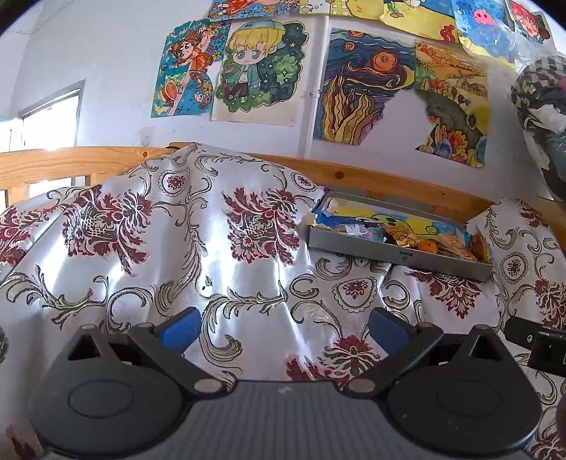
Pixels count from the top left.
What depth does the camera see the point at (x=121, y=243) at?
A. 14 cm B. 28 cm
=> B.
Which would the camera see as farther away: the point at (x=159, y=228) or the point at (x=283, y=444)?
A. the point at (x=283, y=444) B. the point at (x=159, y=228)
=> B.
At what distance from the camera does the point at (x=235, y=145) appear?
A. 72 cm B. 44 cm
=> A.
